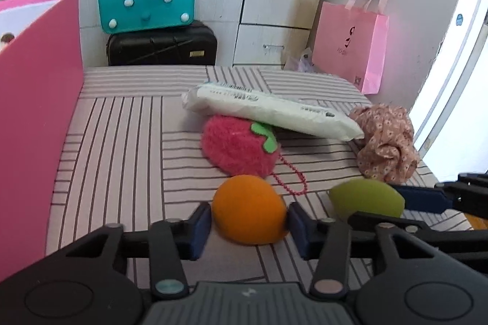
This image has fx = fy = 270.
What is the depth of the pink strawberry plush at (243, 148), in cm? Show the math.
True size ≈ 5.7 cm
Edge pixels: (200, 140), (279, 155)
Size in the image = √((279 − 200)² + (155 − 140)²) = 80 px
Distance = focal length × true size ÷ size in the image = 270 × 5.7 ÷ 80 = 19.2 cm
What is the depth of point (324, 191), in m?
0.203
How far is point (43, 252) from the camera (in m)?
0.117
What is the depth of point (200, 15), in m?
0.907
